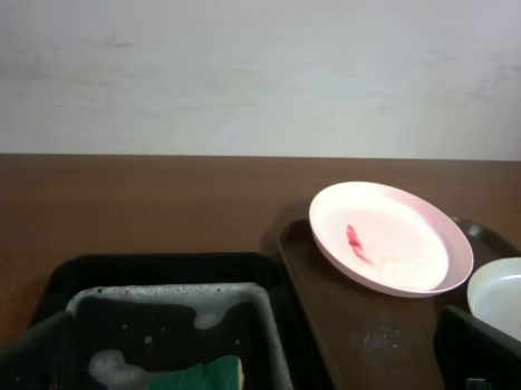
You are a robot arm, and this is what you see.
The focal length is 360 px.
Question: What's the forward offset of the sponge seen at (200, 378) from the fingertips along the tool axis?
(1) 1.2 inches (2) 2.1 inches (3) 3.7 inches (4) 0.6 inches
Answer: (3) 3.7 inches

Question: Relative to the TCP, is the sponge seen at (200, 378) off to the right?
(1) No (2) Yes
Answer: (1) No

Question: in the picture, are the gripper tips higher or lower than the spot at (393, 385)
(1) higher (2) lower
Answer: (1) higher

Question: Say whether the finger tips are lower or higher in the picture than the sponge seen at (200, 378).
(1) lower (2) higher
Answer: (2) higher

